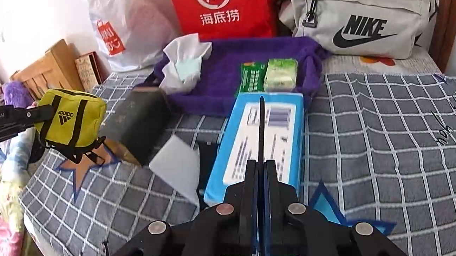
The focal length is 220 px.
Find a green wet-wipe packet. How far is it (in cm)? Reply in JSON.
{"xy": [280, 79], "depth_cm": 35.6}
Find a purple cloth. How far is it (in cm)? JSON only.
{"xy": [212, 98], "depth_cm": 33.4}
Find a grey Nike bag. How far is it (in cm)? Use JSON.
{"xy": [354, 13], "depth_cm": 37.5}
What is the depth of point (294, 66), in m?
0.372
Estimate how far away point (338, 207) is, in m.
0.218
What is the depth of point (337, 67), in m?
0.412
